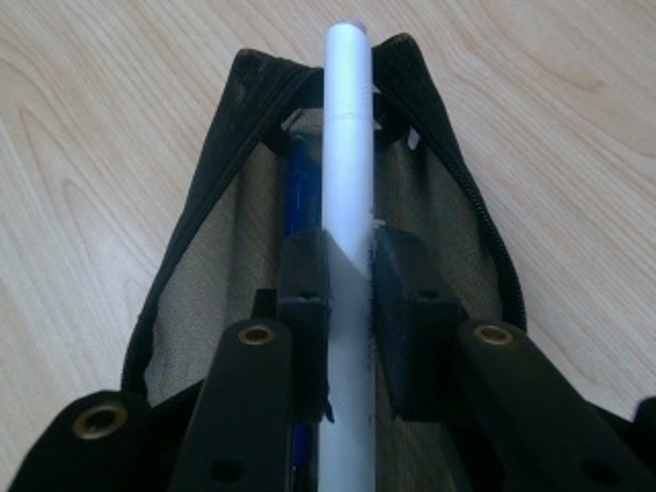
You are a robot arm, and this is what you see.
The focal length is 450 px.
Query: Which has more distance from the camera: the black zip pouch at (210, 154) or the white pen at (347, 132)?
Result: the black zip pouch
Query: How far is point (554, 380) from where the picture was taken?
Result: approximately 6.2 cm
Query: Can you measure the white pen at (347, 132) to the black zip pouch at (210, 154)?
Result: approximately 4.7 cm
